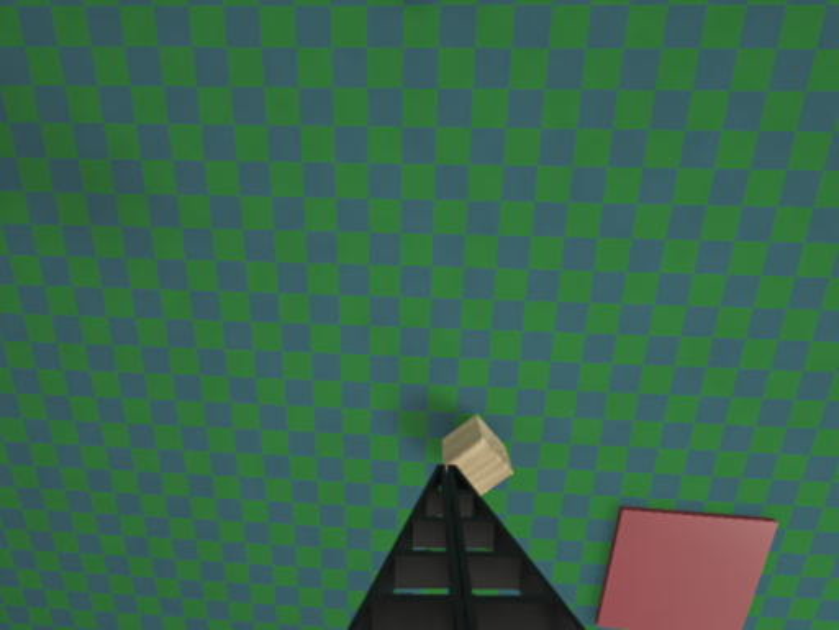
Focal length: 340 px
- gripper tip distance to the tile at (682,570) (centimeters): 27
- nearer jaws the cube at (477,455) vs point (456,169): cube at (477,455)
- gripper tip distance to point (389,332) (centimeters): 12
